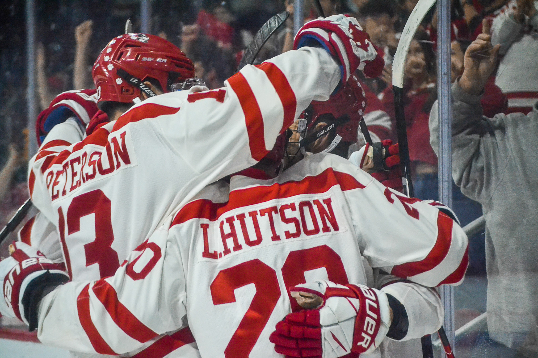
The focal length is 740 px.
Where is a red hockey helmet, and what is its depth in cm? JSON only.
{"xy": [138, 66], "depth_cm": 213.2}
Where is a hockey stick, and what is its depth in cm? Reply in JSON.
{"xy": [262, 38], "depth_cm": 251.1}
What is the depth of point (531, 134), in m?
2.246
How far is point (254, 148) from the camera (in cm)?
184.1
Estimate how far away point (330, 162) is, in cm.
192.9
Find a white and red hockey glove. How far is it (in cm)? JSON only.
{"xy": [343, 44], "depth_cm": 188.2}
